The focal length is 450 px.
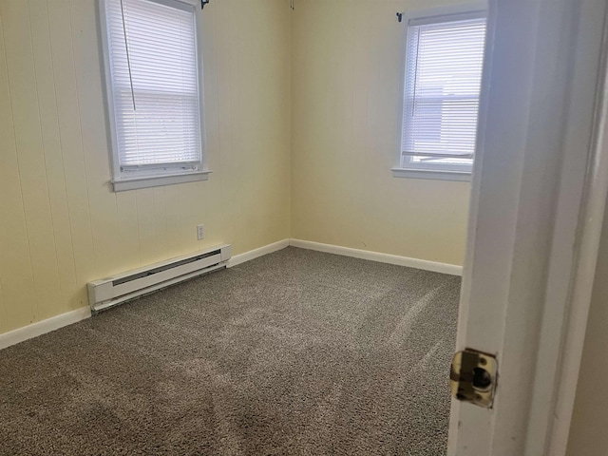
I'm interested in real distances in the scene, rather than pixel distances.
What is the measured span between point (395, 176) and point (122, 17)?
2.46 m

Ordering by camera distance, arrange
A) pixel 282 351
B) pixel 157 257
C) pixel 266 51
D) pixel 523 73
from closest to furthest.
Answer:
1. pixel 523 73
2. pixel 282 351
3. pixel 157 257
4. pixel 266 51

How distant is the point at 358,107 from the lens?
13.5 feet

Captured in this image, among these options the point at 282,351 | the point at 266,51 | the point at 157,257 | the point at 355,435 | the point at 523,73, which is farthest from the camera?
the point at 266,51

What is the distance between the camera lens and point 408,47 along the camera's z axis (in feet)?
12.4

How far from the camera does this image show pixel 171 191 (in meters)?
3.46

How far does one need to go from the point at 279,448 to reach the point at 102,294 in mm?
1759

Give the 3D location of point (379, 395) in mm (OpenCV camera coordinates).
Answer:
(349, 776, 2096)

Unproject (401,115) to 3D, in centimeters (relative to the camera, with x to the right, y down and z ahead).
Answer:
(84, -97, 391)

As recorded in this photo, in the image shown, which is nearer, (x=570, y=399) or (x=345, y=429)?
(x=570, y=399)

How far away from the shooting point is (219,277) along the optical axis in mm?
3729

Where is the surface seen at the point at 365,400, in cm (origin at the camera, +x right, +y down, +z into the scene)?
(28, 78, 206)

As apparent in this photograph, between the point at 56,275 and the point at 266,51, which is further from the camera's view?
the point at 266,51

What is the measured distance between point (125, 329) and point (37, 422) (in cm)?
89

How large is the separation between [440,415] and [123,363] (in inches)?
62.7

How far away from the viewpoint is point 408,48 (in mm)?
3773

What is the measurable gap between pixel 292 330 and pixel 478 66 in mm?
2518

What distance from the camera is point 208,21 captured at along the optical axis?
3.54 m

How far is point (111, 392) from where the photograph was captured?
2.11 metres

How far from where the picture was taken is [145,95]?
3.18m

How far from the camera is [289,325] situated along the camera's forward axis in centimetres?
283

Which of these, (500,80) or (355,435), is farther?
(355,435)

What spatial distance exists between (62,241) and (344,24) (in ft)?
9.64
